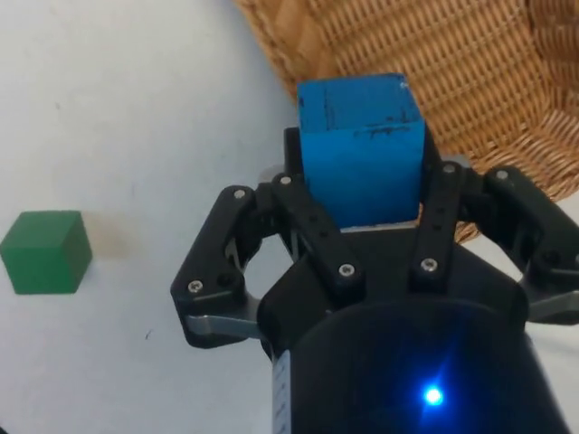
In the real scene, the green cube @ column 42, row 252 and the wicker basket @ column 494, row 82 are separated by 14.1 inches, point to point.
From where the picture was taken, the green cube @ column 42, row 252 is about 16.9 inches away.
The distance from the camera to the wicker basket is 15.4 inches.
